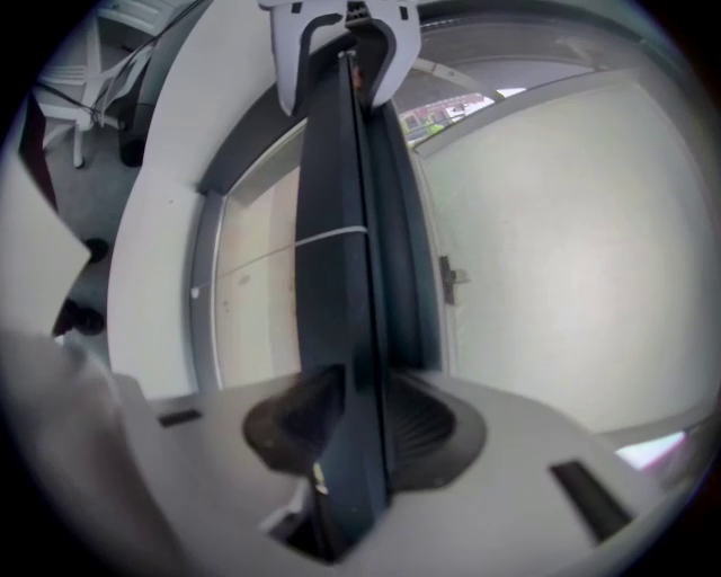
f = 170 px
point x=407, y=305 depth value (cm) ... 11.1
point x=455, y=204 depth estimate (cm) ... 37.3
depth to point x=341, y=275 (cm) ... 11.8
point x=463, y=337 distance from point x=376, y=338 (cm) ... 34.3
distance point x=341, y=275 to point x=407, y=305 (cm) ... 5.0
